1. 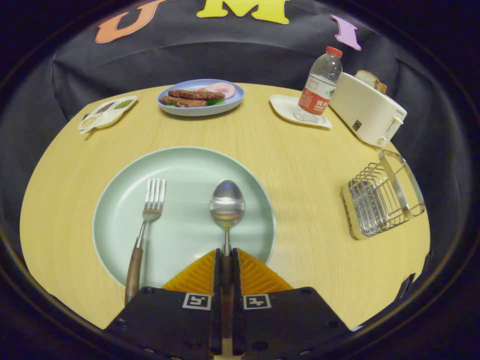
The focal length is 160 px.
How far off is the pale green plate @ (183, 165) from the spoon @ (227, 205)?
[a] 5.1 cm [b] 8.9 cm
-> [b] 8.9 cm
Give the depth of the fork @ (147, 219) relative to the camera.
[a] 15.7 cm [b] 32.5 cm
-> [a] 15.7 cm
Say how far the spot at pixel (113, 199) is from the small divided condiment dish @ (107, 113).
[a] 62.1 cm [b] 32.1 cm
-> [b] 32.1 cm
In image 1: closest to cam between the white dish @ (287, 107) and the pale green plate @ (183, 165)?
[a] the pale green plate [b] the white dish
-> [a] the pale green plate
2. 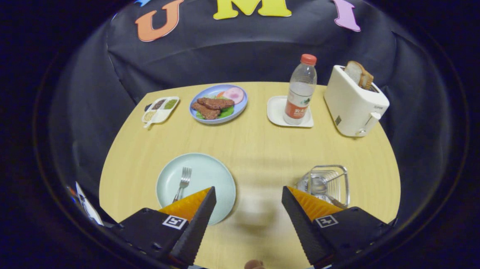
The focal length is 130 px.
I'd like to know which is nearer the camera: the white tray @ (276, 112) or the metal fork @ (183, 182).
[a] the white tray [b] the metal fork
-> [b] the metal fork
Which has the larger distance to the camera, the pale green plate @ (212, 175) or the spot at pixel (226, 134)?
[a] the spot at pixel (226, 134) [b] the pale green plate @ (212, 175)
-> [a] the spot at pixel (226, 134)
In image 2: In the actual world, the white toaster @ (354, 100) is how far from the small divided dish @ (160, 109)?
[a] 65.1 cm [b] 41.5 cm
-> [a] 65.1 cm
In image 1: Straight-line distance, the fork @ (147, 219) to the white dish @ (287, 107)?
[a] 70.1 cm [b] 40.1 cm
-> [b] 40.1 cm
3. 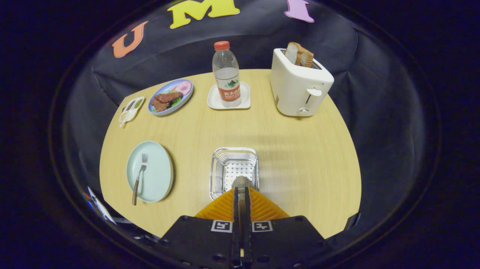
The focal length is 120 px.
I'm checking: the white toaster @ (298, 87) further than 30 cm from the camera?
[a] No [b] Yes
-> [a] No
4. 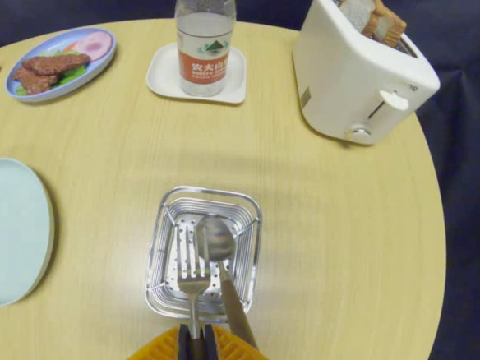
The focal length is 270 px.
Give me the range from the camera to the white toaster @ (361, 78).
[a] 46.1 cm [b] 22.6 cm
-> [b] 22.6 cm
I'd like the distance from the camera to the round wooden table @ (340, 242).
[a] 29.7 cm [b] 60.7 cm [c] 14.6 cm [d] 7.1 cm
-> [a] 29.7 cm
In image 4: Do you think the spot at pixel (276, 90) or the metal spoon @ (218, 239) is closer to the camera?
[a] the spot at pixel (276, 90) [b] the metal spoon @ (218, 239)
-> [b] the metal spoon @ (218, 239)
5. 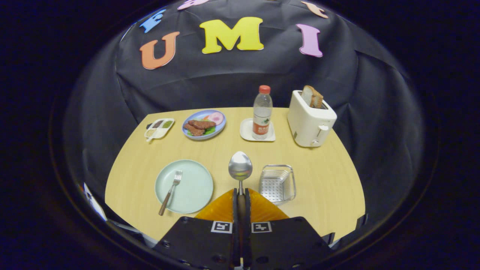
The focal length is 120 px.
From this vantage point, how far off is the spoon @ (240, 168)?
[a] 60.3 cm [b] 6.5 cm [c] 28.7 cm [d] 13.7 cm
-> [d] 13.7 cm
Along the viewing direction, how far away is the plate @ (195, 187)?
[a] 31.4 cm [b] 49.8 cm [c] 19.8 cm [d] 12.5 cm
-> [a] 31.4 cm
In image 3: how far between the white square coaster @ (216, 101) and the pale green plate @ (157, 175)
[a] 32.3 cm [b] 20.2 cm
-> [a] 32.3 cm
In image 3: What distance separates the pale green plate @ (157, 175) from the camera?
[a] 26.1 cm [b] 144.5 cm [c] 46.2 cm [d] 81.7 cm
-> [a] 26.1 cm
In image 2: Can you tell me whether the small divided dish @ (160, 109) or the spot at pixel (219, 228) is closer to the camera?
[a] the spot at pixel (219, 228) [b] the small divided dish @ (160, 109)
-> [a] the spot at pixel (219, 228)
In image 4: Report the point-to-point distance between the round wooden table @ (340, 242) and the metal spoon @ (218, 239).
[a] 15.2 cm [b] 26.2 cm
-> [a] 15.2 cm
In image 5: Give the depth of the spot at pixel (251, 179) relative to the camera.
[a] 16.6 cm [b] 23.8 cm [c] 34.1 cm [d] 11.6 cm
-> [c] 34.1 cm
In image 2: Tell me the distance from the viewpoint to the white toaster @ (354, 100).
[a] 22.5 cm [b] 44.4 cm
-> [a] 22.5 cm
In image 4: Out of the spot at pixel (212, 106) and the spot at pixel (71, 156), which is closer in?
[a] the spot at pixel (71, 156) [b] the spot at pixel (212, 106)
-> [a] the spot at pixel (71, 156)
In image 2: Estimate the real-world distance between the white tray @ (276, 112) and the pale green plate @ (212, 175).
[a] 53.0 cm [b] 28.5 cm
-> [b] 28.5 cm
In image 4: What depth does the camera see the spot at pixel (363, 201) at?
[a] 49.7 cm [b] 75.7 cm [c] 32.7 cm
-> [c] 32.7 cm
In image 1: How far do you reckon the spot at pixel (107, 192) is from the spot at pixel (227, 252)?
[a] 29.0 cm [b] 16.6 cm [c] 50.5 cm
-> [b] 16.6 cm
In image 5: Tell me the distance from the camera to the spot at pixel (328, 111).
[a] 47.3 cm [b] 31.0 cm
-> [b] 31.0 cm
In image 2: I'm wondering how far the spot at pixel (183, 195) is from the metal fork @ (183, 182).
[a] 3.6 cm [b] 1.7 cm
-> [a] 3.6 cm
